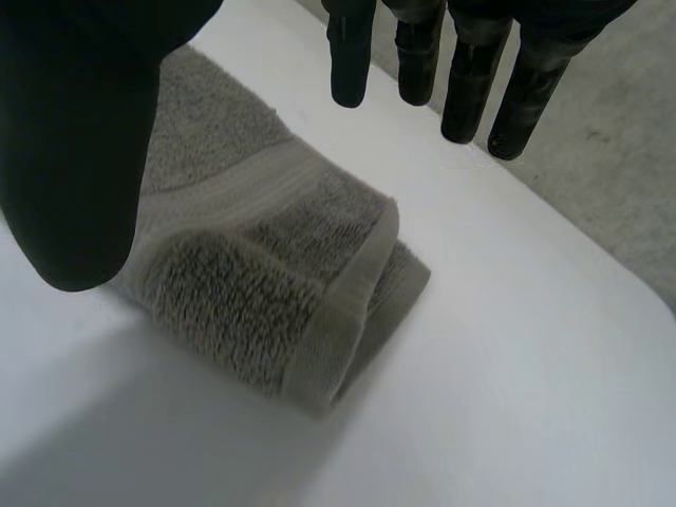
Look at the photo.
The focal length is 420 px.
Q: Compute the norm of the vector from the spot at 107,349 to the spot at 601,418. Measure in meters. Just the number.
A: 0.308
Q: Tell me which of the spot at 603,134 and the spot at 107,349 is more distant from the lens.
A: spot at 603,134
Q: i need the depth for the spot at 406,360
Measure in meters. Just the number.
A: 0.218
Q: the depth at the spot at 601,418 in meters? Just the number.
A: 0.283
